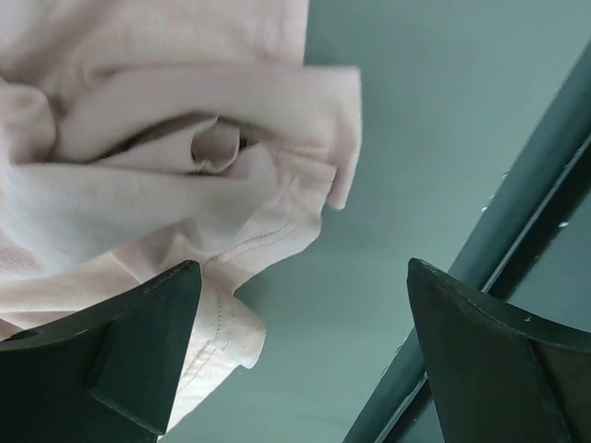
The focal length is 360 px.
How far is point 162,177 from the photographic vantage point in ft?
0.418

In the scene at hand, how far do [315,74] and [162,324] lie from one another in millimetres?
102

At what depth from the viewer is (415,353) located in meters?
0.233

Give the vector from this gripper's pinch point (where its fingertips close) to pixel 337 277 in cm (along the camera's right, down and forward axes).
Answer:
(1.9, 1.1, 4.5)

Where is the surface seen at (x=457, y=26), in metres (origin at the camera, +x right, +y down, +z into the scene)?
(0.059, -0.074, 0.135)

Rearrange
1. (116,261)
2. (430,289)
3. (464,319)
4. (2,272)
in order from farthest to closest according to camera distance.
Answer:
(116,261) > (2,272) > (430,289) > (464,319)

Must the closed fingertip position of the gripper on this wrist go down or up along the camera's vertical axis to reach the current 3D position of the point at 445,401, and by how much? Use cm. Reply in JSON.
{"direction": "down", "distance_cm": 3.5}

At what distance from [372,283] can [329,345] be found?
54 mm

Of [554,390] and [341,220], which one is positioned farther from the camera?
[341,220]

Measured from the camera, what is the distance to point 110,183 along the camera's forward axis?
0.122 metres

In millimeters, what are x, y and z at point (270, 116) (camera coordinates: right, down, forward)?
(-12, -41, 140)

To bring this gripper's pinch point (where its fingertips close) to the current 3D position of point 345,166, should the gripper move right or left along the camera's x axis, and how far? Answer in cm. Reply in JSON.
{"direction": "right", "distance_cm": 1.9}

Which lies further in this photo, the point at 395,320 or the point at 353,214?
the point at 395,320

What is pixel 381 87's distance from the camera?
146mm

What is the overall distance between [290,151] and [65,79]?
0.309ft

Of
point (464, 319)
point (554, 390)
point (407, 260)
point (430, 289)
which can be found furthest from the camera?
point (407, 260)

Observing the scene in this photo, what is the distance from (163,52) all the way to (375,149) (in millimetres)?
95

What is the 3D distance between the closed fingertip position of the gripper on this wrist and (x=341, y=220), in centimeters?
3.9

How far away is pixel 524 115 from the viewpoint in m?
0.152

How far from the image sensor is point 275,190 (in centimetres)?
15.1

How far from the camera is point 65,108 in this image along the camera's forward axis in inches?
5.54

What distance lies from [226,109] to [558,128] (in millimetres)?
142

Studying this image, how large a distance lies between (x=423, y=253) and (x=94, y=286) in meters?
0.165

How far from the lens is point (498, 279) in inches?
7.97

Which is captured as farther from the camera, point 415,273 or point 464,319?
point 415,273

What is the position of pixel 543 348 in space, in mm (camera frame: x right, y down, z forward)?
(43, 22, 63)

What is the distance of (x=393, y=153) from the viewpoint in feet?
0.524
